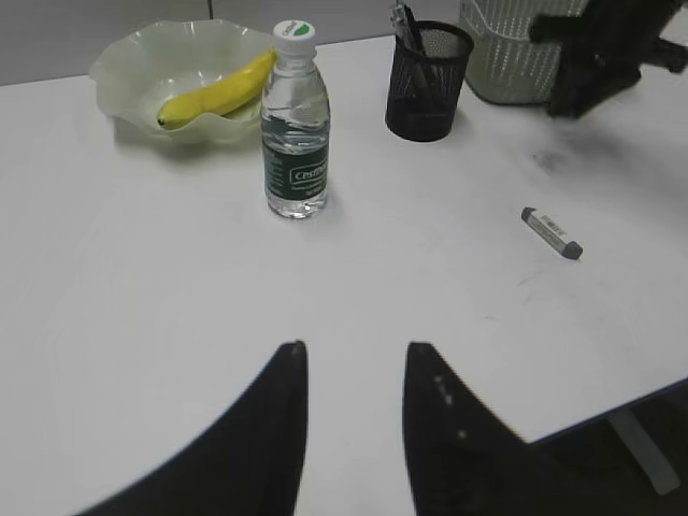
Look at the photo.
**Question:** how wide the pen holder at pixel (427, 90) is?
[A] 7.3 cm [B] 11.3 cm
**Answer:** [A] 7.3 cm

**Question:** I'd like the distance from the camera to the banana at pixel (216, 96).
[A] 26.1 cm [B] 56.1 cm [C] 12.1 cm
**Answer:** [B] 56.1 cm

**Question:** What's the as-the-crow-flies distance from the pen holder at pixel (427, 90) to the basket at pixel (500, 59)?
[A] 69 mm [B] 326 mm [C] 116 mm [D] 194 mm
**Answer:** [C] 116 mm

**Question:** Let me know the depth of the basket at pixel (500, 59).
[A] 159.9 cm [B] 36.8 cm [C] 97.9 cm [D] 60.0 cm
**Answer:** [D] 60.0 cm

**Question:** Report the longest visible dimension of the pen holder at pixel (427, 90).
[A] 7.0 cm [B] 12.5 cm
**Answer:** [B] 12.5 cm

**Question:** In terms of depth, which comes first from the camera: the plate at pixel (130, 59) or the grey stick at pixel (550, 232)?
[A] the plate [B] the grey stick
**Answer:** [B] the grey stick

